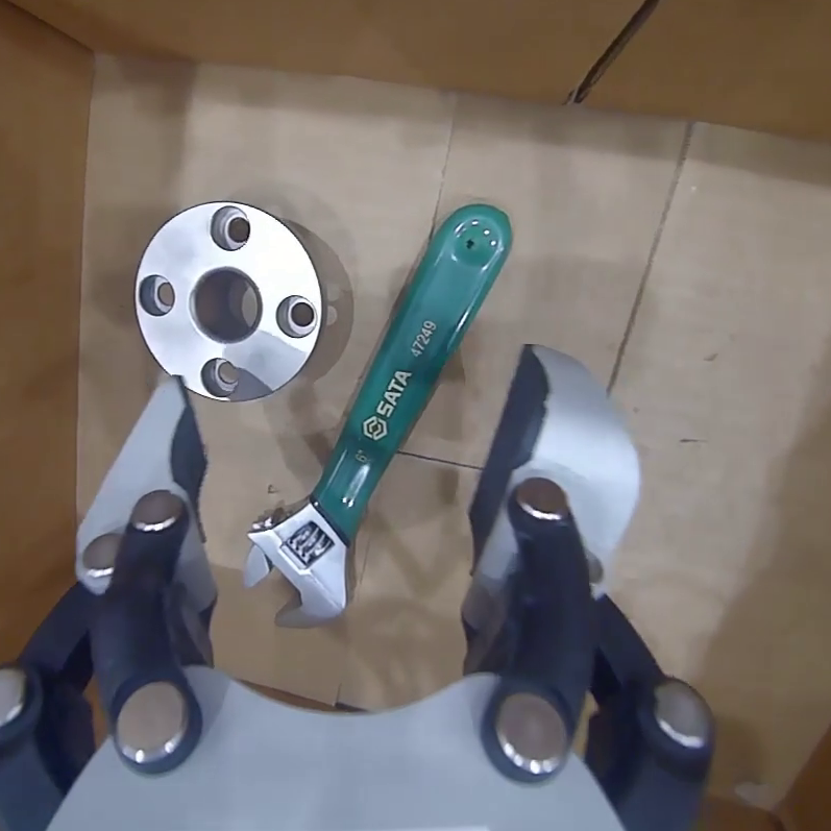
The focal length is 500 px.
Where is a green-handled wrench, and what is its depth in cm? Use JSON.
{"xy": [310, 538], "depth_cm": 16.8}
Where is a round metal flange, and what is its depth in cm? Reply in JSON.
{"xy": [230, 309], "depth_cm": 15.0}
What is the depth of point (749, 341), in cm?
14.0
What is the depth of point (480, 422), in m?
0.159
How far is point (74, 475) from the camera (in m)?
0.191
